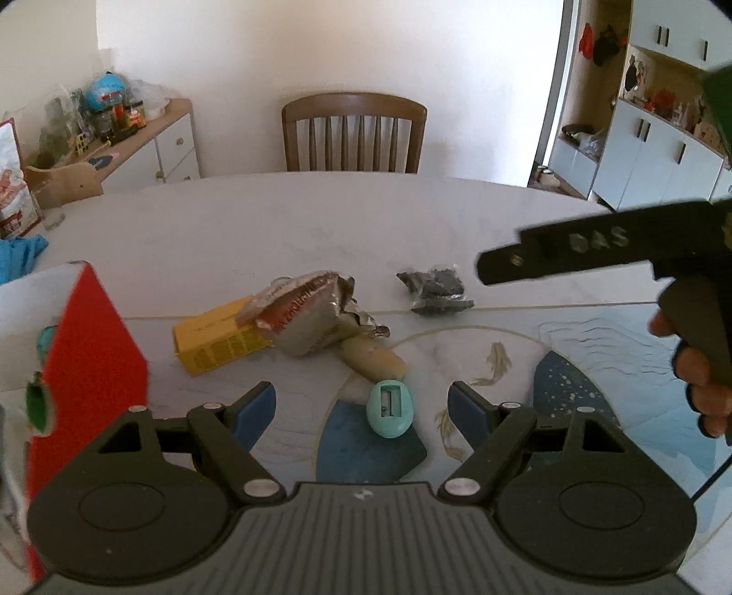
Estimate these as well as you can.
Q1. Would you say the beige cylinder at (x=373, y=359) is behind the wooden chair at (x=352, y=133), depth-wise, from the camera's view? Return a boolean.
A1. False

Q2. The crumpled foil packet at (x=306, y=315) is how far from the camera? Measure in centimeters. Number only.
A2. 21.6

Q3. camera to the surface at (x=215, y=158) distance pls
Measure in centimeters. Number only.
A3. 103.9

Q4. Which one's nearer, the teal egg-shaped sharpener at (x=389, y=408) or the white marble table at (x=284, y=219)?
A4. teal egg-shaped sharpener

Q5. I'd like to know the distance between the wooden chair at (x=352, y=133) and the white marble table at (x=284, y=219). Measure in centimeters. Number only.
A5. 75.3

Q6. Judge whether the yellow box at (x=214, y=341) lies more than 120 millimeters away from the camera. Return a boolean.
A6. True

